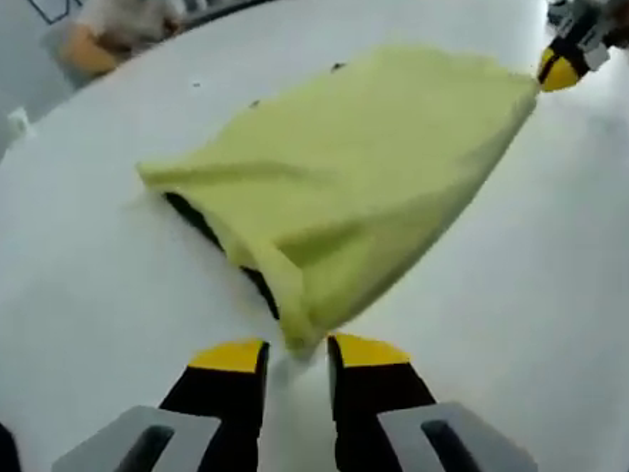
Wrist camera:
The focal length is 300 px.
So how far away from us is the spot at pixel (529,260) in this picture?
5.8 inches

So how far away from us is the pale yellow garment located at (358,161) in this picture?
7.8 inches

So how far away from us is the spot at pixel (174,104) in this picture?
13.8 inches

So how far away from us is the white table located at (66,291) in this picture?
7.0 inches

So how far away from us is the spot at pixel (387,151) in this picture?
7.9 inches

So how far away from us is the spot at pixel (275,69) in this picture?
14.5 inches

